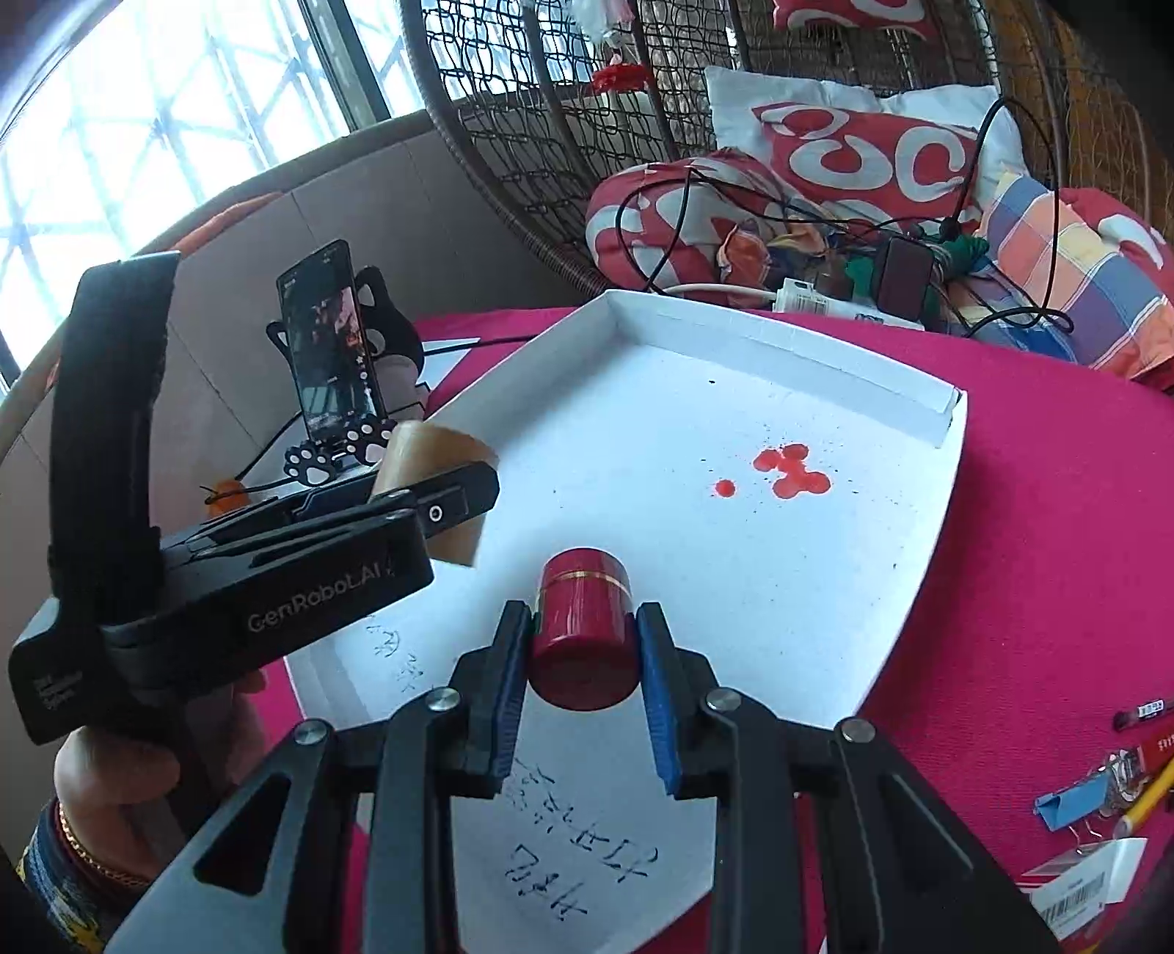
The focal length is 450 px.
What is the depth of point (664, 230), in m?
0.34
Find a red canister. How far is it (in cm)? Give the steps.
Position in the image: (585, 657)
Endpoints: (538, 629), (635, 629)
Size in the image = 635 − 538 = 97 px
Physical size ≈ 2.3 cm
Distance = focal length × physical size ÷ size in the image = 450 × 2.3 ÷ 97 = 10.7 cm
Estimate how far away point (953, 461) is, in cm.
14.0
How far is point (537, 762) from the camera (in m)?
0.15
